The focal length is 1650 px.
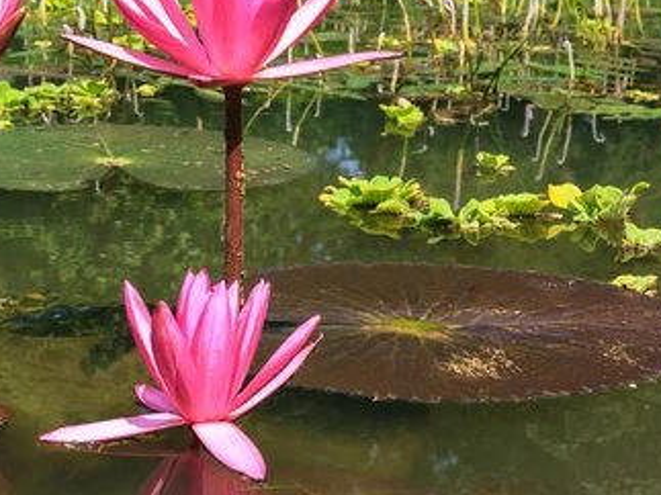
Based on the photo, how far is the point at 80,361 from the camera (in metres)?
2.78

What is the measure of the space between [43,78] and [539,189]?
2.13m

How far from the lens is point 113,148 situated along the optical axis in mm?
4310

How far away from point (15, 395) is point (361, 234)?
1246 millimetres

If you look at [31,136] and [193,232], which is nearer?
[193,232]

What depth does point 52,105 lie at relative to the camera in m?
5.09

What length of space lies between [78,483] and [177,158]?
199cm

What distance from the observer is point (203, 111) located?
5.14 metres

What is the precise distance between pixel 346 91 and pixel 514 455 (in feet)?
10.4

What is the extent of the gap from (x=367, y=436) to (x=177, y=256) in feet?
3.34

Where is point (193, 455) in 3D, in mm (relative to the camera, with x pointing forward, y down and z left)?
(2387, 300, 198)

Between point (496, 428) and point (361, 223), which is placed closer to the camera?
point (496, 428)

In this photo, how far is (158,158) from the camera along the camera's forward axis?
4.21 m

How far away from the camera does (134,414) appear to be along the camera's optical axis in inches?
101

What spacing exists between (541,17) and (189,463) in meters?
4.58

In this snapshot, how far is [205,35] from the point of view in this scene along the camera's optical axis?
2381mm

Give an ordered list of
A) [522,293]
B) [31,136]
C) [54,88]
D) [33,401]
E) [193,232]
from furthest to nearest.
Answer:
1. [54,88]
2. [31,136]
3. [193,232]
4. [522,293]
5. [33,401]

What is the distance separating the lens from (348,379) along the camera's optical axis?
8.55ft

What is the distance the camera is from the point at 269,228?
12.1ft

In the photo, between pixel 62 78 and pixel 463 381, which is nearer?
pixel 463 381

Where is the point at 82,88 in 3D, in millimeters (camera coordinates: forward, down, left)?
(5225, -505, 790)

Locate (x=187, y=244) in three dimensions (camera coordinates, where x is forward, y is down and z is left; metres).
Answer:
(3.52, -0.01, 0.31)

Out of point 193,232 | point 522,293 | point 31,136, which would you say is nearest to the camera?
point 522,293
